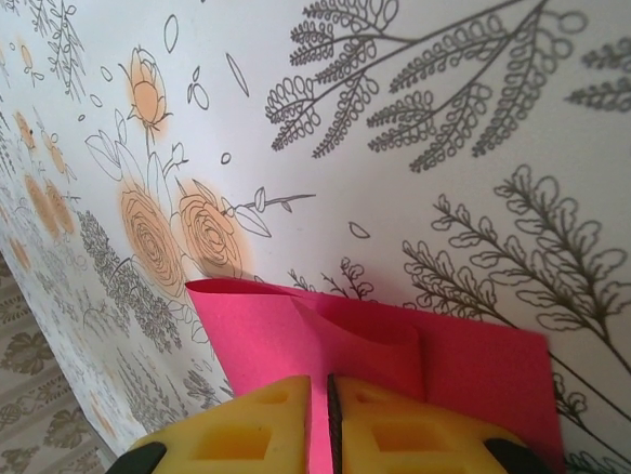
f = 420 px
Could you work out the distance between the paper at pixel [467, 367] and the tablecloth at pixel [404, 81]? I need it in centimeters. Answer in a sentence. The distance separating the paper at pixel [467, 367] and the tablecloth at pixel [404, 81] is roughly 4.4cm.
Which one is more in the foreground, point [248, 317] or the tablecloth at pixel [404, 81]? Answer in a sentence. In the depth comparison of point [248, 317] and the tablecloth at pixel [404, 81], the closer one is the tablecloth at pixel [404, 81].
Compare point [80, 81] with the paper at pixel [467, 367]: which one is closer to the camera? Answer in a sentence. For point [80, 81] versus the paper at pixel [467, 367], closer to the camera is the paper at pixel [467, 367].
Please verify whether the lens is less than 67cm from point [34, 306]. True or false? True
How long would a straight line from point [80, 81] to point [283, 205] be? I need it in centimeters. Answer in a sentence. The straight-line distance between point [80, 81] and point [283, 205] is 9.1cm.
